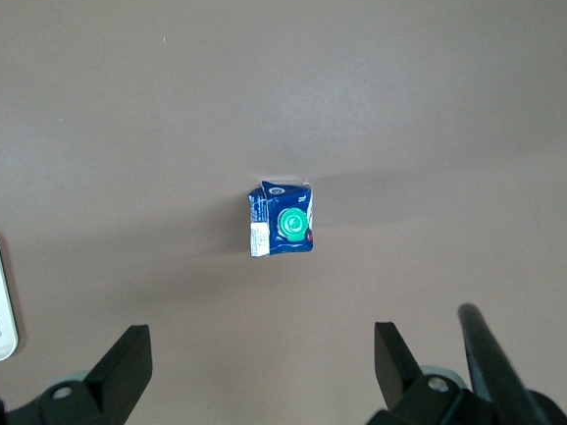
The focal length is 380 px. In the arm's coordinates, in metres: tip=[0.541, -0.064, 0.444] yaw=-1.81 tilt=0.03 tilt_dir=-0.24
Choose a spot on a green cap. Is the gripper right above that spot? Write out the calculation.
Green cap: pixel (292, 223)
Going straight down, the gripper lands at: (275, 225)
Error right in the image ≈ 0.018 m
Error up in the image ≈ 0.002 m
Image right, in the arm's axes = (cos(yaw), sin(yaw)) = (cos(-1.81), sin(-1.81)) = (-0.237, -0.972)
Image up, in the arm's axes = (-sin(yaw), cos(yaw)) = (0.972, -0.237)
Move = error right × image right + error up × image up = 0.018 × (-0.237, -0.972) + 0.002 × (0.972, -0.237) = (-0.002, -0.018) m
New position = tip + move = (0.541, -0.064) + (-0.002, -0.018) = (0.539, -0.082) m
Length of the move = √((-0.002)² + (-0.018)²) = 0.018 m
Lined up (within 0.02 m)? 0.018 < 0.02, so yes
